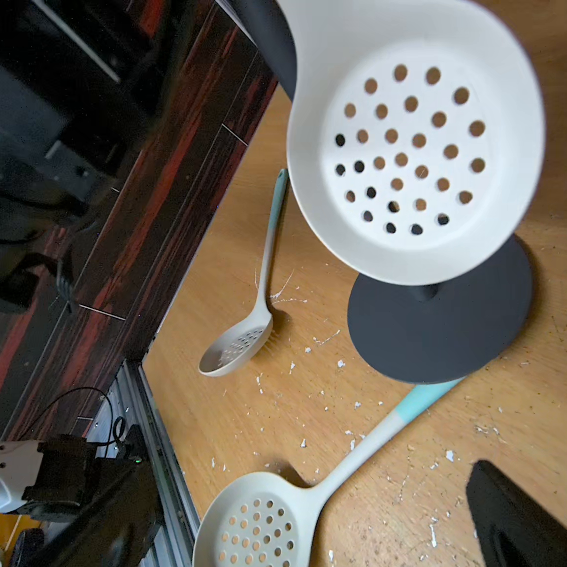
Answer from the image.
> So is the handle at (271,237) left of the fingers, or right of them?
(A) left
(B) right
(A)
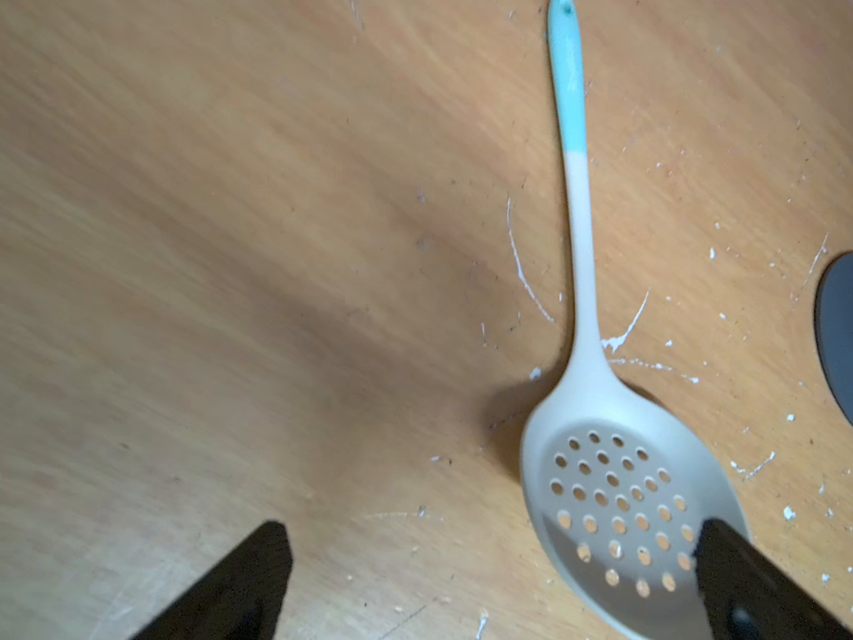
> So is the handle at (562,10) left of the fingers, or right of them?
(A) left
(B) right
(B)
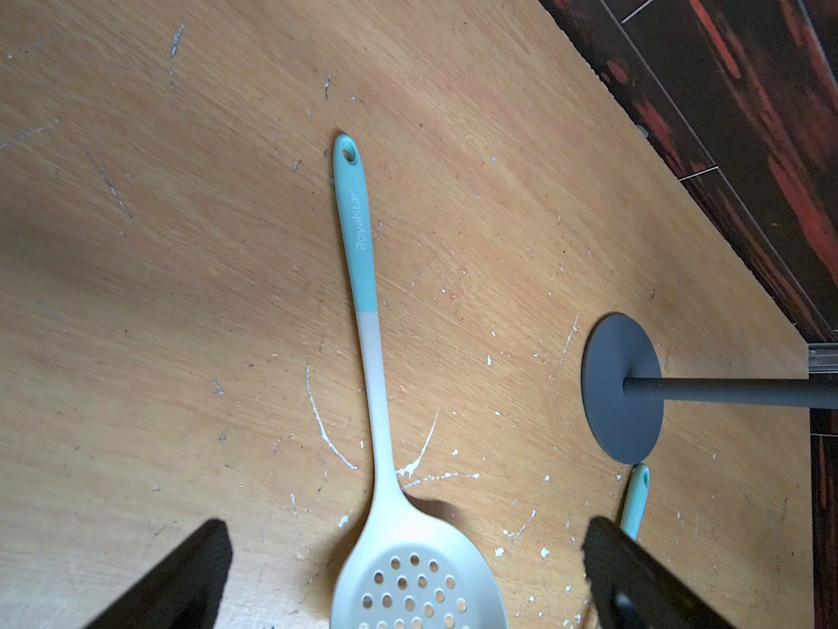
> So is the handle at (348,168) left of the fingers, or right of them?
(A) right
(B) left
(B)
